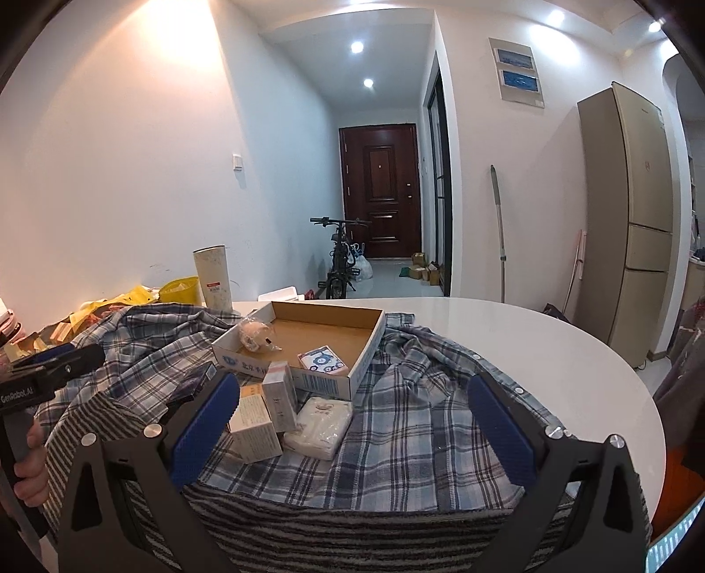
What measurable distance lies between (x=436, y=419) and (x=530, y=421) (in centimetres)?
22.8

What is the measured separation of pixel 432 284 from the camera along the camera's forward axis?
3.049 metres

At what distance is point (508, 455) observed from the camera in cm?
6.6

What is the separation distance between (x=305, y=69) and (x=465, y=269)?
8.245 feet

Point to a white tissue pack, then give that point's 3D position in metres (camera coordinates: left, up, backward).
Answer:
[320,421], at (0.032, -0.132, -0.259)

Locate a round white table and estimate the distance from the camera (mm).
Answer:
(551, 348), 381 mm

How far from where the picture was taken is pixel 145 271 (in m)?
0.782

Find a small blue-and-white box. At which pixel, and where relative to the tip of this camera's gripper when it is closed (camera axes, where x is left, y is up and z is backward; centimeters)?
(321, 359), offset (4.3, -5.6, -24.5)

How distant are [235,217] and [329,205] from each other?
2144mm

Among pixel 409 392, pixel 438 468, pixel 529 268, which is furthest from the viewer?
pixel 529 268

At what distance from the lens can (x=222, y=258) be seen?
58.9 cm

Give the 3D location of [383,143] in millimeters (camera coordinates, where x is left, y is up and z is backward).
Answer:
(-503, 2345, -3739)

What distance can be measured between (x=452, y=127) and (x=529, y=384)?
1.628 m

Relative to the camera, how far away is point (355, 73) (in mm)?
2260

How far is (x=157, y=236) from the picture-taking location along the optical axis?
836mm

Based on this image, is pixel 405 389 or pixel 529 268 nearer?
pixel 405 389

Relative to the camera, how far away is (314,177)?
8.929 feet

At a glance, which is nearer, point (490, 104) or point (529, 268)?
point (490, 104)

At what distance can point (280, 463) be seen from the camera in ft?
0.754

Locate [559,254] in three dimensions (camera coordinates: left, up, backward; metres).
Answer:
(-1.368, 0.259, -1.377)
